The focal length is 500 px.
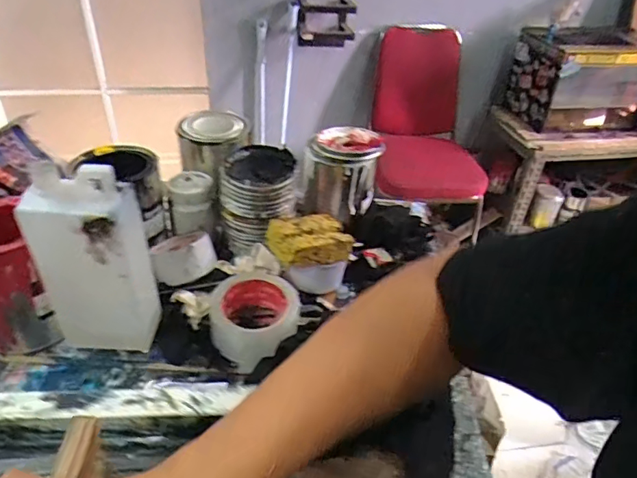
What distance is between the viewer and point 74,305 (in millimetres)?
538

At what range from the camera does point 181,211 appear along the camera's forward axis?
27.00 inches

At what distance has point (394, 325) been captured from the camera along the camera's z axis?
0.36 metres

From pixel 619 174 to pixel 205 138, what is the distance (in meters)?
2.11

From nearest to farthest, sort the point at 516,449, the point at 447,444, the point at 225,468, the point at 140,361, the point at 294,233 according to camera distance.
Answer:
the point at 225,468 → the point at 447,444 → the point at 140,361 → the point at 294,233 → the point at 516,449

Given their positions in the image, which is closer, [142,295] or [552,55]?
[142,295]

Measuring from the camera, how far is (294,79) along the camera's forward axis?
73.69 inches

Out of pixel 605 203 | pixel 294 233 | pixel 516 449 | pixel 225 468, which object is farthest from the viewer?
pixel 605 203

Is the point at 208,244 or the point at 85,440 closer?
the point at 85,440

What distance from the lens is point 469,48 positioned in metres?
2.49

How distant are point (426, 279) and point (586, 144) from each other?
1919mm

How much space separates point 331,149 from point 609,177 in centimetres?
192.6

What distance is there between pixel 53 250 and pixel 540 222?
2.08 m

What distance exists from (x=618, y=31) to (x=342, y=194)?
1831mm

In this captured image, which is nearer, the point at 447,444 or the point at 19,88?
the point at 447,444

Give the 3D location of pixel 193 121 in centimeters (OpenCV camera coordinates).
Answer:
(-18.7, -17.6, 74.7)

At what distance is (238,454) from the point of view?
0.954 ft

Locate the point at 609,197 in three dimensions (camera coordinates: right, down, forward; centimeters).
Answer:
(132.8, -18.9, 228.3)

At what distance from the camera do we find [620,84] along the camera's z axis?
202.1 centimetres

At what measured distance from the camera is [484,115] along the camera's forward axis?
220.2 centimetres

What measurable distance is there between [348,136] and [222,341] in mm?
348

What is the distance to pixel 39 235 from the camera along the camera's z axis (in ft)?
1.57

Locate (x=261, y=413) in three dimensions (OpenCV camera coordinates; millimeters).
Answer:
(-34, 106, 303)
